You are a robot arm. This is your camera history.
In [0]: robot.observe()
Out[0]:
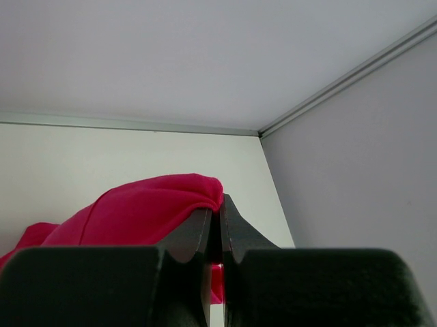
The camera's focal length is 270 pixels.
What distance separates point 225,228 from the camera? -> 95 mm
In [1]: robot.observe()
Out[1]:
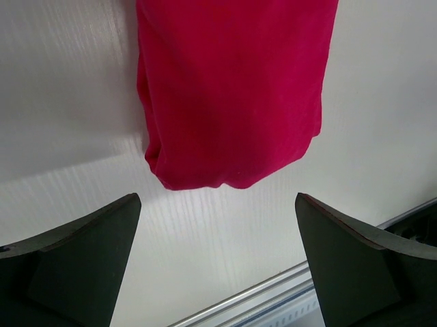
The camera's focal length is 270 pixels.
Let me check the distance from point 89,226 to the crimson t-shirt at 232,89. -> 87 mm
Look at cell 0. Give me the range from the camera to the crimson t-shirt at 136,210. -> 156 mm
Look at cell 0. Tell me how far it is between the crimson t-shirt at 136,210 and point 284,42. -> 510 mm
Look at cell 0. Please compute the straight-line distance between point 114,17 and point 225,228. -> 399 mm
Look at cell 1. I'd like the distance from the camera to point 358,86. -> 232 mm
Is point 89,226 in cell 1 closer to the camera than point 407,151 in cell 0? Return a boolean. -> true
